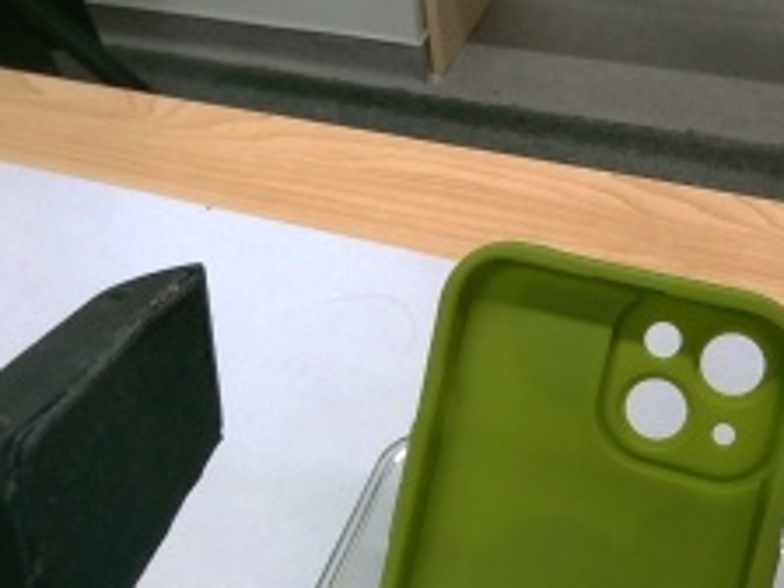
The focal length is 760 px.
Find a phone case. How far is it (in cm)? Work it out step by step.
Pixel: (617, 400)
Edges: (412, 448), (781, 527)
Size in pixels = √((781 − 412)² + (527 − 448)²) = 377 px
Real size ≈ 7.4 cm
Depth = focal length × real size ÷ size in pixels = 760 × 7.4 ÷ 377 = 14.9 cm
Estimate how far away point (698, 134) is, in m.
1.402
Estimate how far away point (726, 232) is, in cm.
34.7
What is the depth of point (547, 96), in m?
1.508
